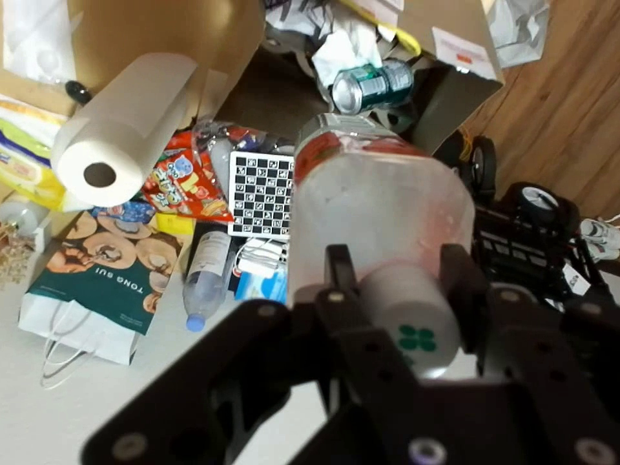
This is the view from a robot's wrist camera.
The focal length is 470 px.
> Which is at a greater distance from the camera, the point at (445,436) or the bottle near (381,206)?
The bottle near (381,206) is farther.
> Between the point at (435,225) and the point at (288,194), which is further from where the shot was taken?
The point at (288,194) is more distant.
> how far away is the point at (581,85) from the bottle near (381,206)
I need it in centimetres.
Around 175.4 centimeters.
